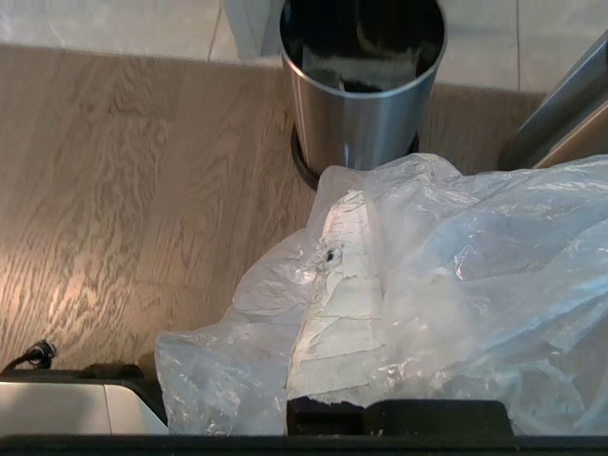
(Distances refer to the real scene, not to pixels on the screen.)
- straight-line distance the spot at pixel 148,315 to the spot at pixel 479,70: 777 mm.
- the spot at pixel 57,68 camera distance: 874 mm.
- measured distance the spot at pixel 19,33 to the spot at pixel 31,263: 507 mm.
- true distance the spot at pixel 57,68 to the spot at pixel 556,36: 1031 mm.
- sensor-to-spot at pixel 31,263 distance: 761 mm.
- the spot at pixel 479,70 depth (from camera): 797 mm.
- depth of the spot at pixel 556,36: 808 mm.
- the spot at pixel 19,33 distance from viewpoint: 908 mm.
